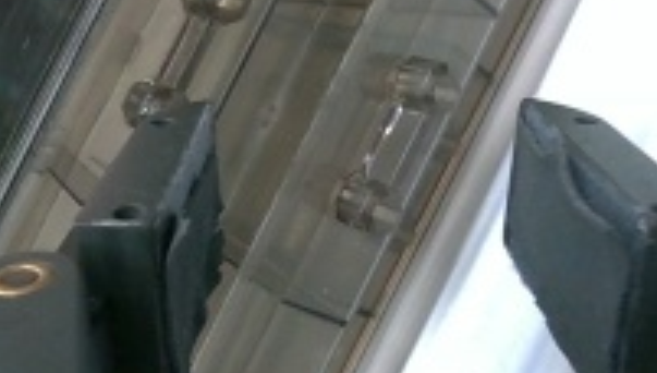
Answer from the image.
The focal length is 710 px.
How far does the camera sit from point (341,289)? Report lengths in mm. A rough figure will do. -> 180
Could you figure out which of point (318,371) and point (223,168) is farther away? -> point (318,371)
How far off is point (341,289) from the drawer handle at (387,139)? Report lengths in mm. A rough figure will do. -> 40
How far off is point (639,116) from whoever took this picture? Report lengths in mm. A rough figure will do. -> 160
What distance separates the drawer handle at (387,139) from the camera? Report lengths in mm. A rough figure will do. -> 173
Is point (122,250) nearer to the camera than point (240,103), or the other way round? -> point (122,250)
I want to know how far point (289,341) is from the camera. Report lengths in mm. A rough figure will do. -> 175
